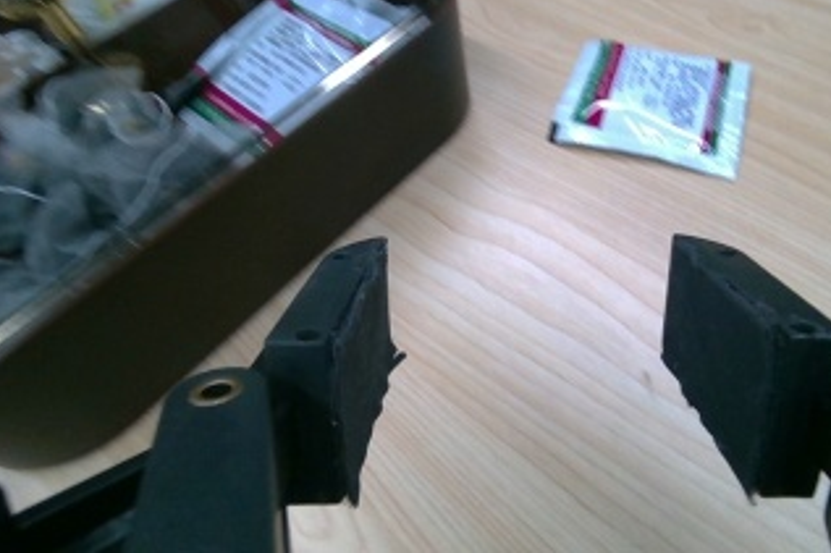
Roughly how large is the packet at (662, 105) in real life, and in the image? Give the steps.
Real size ≈ 8.2 cm
Edges: (568, 85), (742, 122)
Apparent size = √((742 − 568)² + (122 − 85)²) = 178 px
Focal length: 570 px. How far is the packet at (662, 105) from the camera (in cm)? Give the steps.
Distance = focal length × real size ÷ apparent size = 570 × 8.2 ÷ 178 = 26.3 cm
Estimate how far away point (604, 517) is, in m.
0.17
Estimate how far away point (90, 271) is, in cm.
16.3
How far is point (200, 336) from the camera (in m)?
0.20
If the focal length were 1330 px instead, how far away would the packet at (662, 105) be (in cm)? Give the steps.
Distance = focal length × real size ÷ apparent size = 1330 × 8.2 ÷ 178 = 61.3 cm
